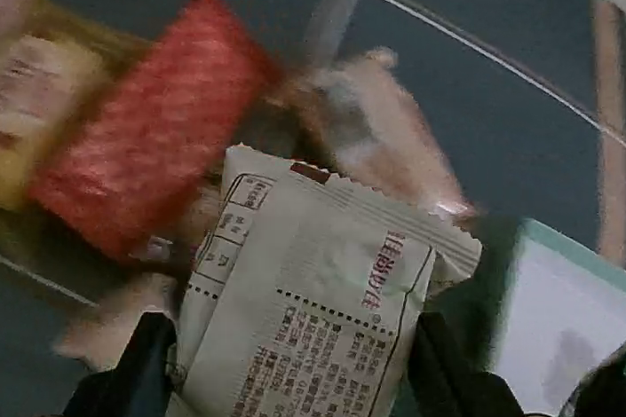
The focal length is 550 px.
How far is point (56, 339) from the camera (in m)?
0.191
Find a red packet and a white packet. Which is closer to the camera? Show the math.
Red packet: pixel (134, 167), depth ~ 20.5 cm
White packet: pixel (301, 315), depth ~ 11.1 cm
Comparison: 11.1 < 20.5
Closer: white packet
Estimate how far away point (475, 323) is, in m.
0.240
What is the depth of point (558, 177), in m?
0.298
